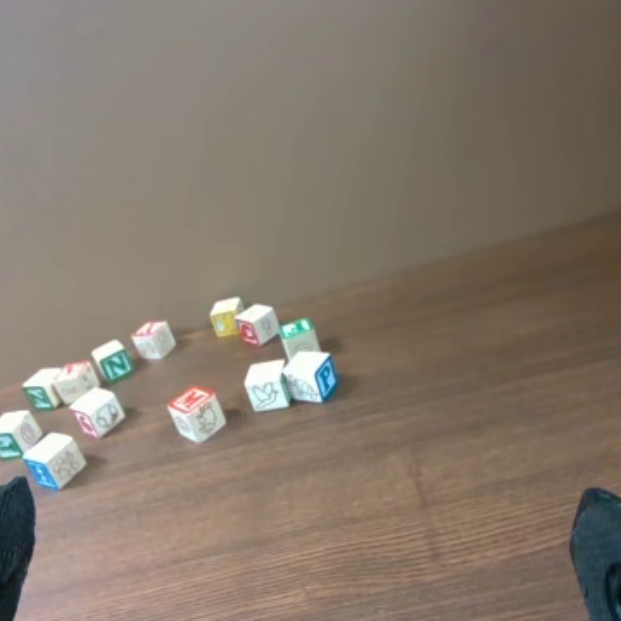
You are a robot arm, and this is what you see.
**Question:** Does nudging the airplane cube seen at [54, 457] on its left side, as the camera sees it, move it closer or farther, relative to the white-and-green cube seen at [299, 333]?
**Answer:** closer

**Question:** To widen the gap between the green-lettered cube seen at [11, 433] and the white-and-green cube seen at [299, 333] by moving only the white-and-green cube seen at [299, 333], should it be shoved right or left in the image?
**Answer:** right

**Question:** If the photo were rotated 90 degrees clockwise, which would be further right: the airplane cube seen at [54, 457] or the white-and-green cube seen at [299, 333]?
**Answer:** the white-and-green cube

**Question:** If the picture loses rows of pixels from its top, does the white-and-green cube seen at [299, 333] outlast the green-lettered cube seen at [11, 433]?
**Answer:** no

